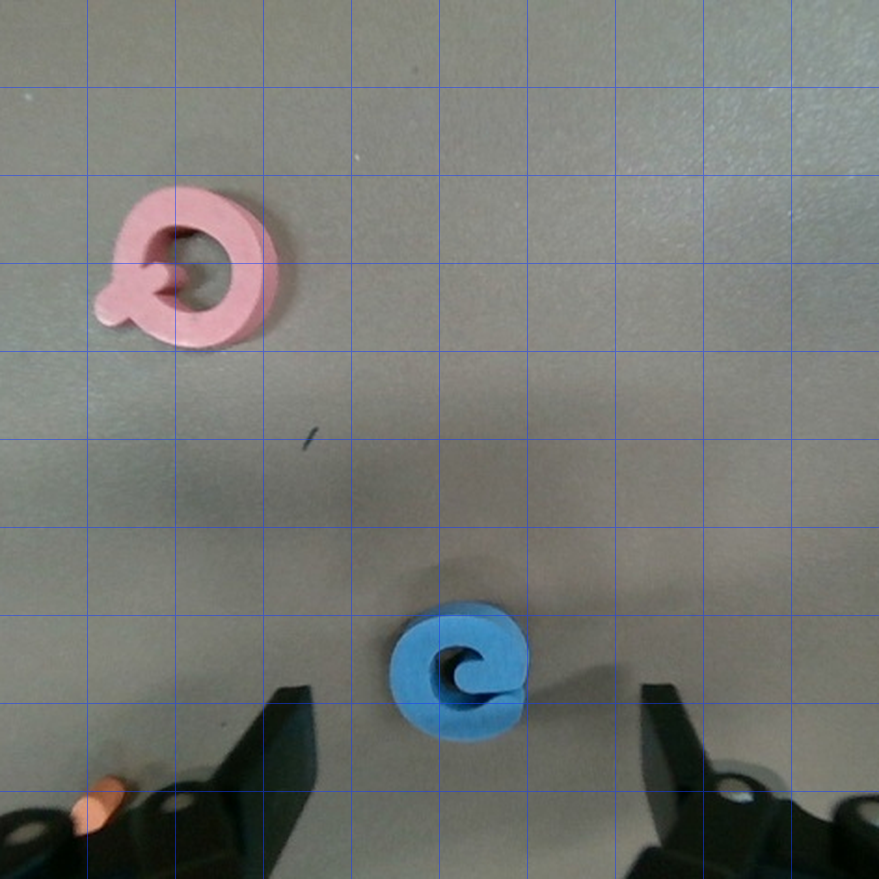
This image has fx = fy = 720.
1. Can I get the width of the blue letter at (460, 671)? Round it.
about 3 centimetres
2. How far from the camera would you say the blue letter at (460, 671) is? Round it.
about 16 centimetres
